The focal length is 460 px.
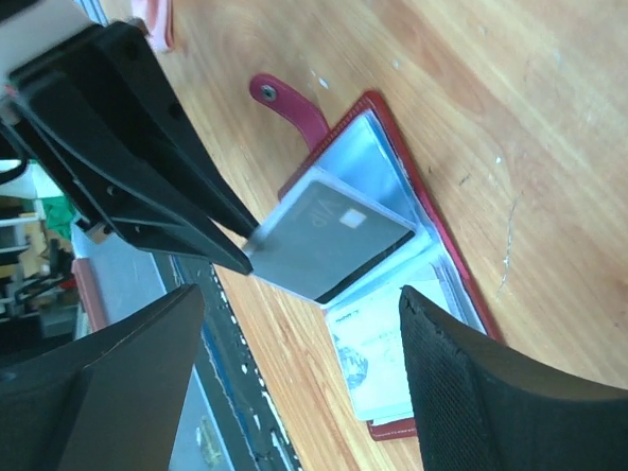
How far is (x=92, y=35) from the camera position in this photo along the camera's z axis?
20.4cm

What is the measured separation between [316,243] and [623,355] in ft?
0.420

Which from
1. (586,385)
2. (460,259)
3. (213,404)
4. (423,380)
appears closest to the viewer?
(586,385)

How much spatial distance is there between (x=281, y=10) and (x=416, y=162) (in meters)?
0.139

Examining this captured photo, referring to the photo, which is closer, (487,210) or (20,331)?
(487,210)

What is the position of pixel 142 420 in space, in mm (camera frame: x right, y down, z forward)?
(-37, 40, 99)

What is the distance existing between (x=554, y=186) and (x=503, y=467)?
123 millimetres

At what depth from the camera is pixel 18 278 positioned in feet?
15.539

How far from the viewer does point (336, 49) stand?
0.791ft

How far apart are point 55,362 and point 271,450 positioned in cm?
32.0

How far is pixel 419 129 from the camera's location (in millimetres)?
204

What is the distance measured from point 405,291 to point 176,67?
35.9 cm

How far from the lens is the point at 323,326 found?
0.933ft

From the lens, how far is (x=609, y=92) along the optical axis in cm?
14.2

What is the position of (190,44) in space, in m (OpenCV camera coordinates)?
(-0.105, -0.163, 0.386)

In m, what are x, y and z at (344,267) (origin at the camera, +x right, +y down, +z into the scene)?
(0.015, 0.017, 0.233)

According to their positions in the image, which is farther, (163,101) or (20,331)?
(20,331)

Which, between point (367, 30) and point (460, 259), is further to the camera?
point (367, 30)

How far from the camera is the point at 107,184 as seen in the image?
22.7 cm

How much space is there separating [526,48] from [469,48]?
2.4 cm

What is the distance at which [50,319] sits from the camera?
199.59 inches

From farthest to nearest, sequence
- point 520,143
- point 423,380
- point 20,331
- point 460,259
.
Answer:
1. point 20,331
2. point 460,259
3. point 520,143
4. point 423,380

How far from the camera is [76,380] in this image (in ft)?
0.242
